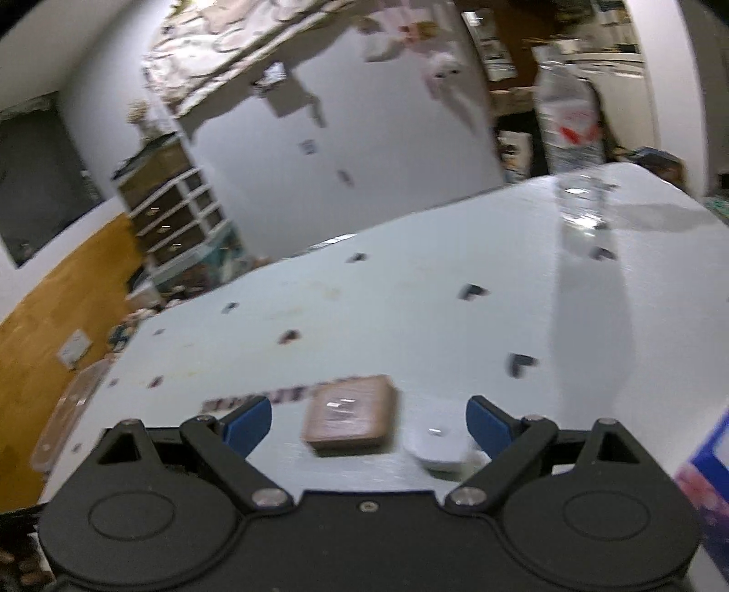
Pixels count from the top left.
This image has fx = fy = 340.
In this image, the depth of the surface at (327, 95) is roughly 101 centimetres.
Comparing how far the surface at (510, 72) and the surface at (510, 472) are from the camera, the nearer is the surface at (510, 472).
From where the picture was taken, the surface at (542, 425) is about 8 centimetres away.
